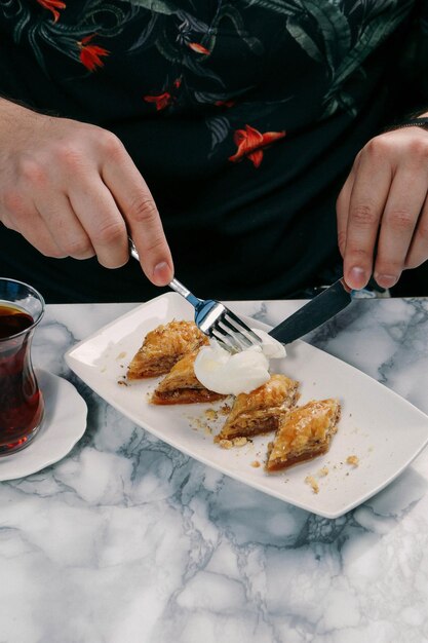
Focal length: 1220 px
breadth of the knife	0.018 m
grip width for the fork	0.023 m
the baklava piece at (260, 409) tip-to-tip length	0.066 m
